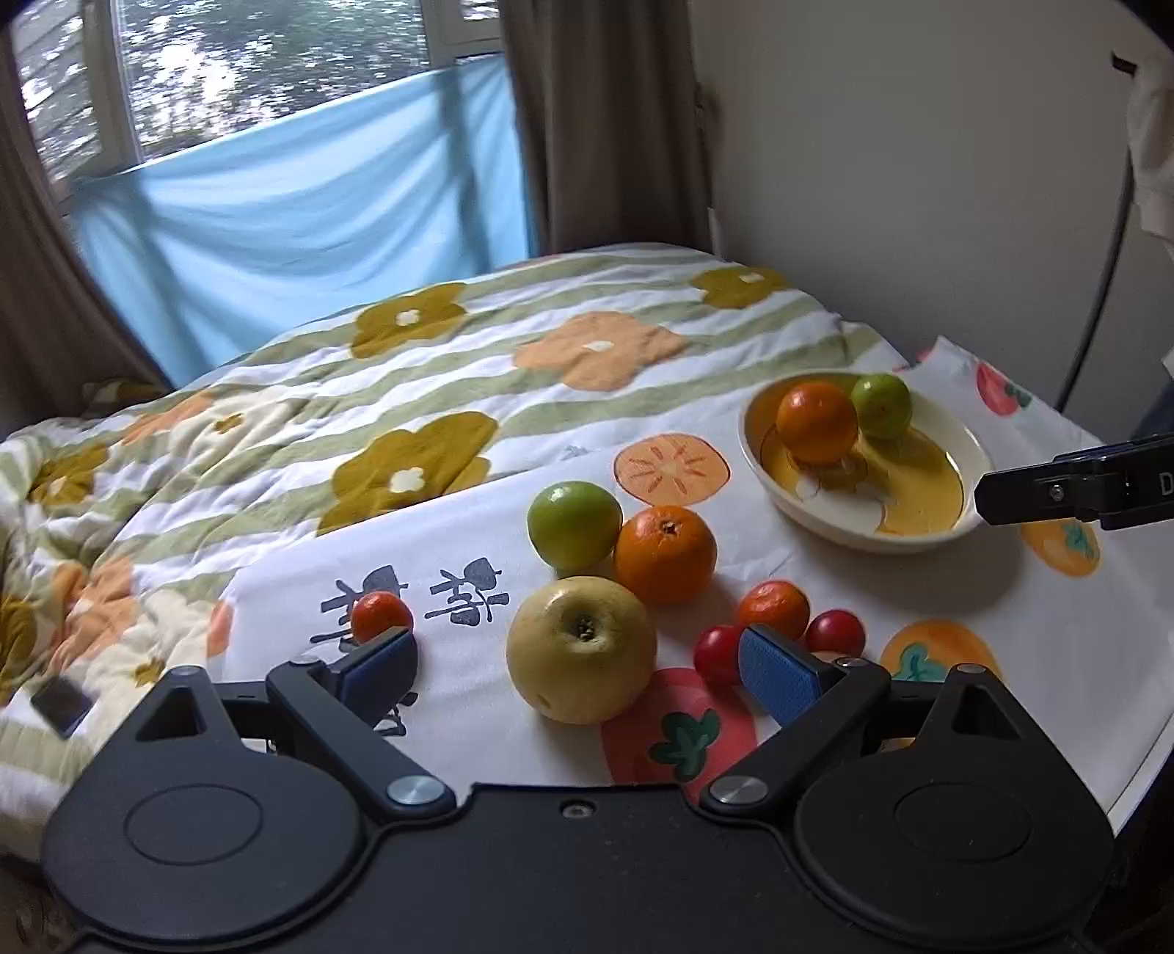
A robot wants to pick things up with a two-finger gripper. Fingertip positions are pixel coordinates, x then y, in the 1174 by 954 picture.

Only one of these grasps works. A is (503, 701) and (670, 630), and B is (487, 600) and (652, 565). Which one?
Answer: A

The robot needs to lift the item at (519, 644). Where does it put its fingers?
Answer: [[492, 674], [675, 640]]

